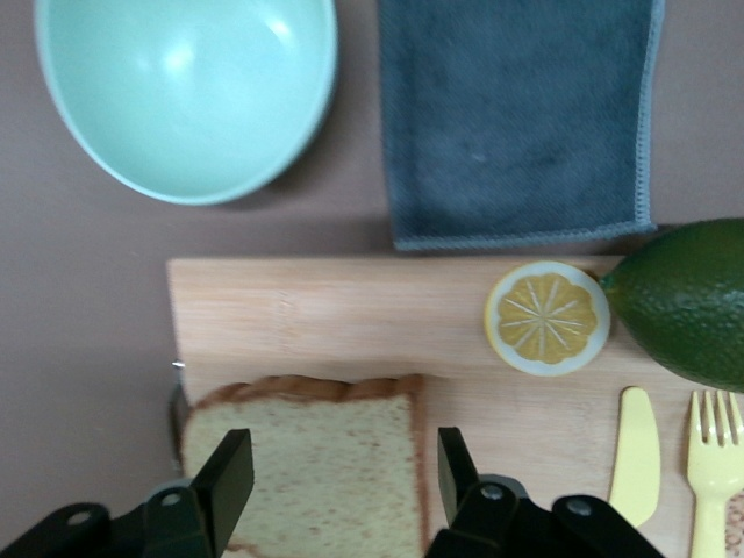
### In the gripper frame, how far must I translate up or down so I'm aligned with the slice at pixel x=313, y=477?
down by 6.0 centimeters

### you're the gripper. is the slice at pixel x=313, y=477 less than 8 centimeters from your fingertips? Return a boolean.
false

